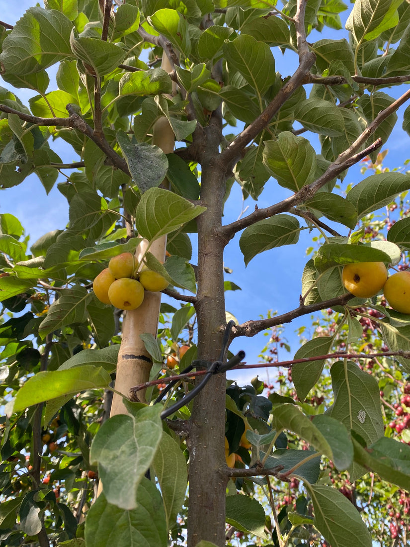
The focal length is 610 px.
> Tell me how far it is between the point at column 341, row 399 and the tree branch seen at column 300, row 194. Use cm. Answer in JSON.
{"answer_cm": 21.6}
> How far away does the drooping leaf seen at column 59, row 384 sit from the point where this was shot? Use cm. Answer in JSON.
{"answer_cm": 44.4}
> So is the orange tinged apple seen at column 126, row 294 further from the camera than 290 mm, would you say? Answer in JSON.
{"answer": true}
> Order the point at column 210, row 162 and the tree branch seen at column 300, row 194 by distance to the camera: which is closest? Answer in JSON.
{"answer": "tree branch seen at column 300, row 194"}
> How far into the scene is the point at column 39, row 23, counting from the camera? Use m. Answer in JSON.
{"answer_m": 0.640}
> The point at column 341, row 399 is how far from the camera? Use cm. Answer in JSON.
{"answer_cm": 63.1}
